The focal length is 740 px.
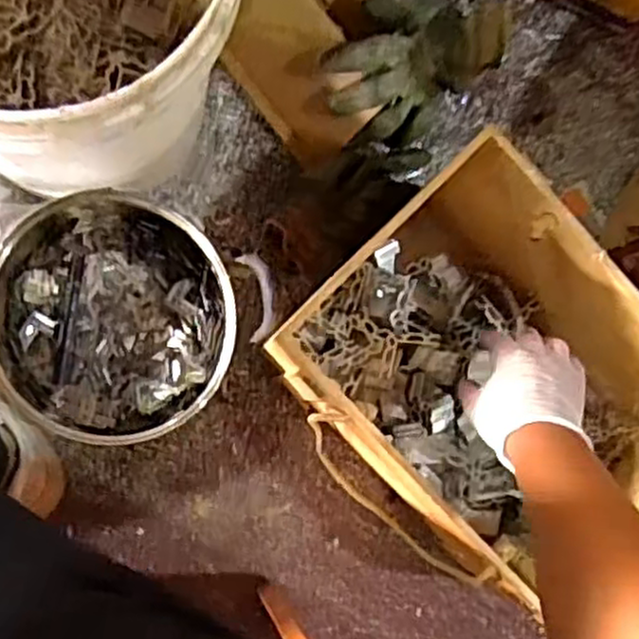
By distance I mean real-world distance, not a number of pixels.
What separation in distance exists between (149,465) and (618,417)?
521 millimetres

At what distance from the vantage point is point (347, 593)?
2.600ft

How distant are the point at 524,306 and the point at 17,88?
1.820 feet

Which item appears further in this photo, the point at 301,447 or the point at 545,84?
the point at 545,84

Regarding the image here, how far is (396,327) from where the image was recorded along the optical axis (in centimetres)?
74.1

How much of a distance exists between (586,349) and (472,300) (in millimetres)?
128

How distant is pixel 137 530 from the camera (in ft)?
2.50

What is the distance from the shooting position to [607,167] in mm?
880

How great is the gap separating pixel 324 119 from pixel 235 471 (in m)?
0.38

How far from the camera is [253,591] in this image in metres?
0.76

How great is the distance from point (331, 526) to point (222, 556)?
124mm

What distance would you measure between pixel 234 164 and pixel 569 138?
1.240 feet

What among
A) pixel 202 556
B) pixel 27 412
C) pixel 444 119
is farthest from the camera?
pixel 444 119

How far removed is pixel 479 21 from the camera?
0.78m

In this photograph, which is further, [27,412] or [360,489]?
[360,489]

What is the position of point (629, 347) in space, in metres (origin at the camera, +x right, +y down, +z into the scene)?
(0.284, 0.028, 0.687)

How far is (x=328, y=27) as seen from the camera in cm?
78.3

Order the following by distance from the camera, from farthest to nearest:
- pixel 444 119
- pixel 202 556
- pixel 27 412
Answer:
pixel 444 119, pixel 202 556, pixel 27 412

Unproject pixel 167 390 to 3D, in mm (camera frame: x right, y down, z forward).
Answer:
(-155, 74, 748)

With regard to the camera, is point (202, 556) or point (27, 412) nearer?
point (27, 412)

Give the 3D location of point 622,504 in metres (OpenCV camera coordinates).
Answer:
(0.189, 0.117, 0.454)

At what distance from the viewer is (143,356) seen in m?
0.76

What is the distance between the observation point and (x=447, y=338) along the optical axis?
0.76 meters
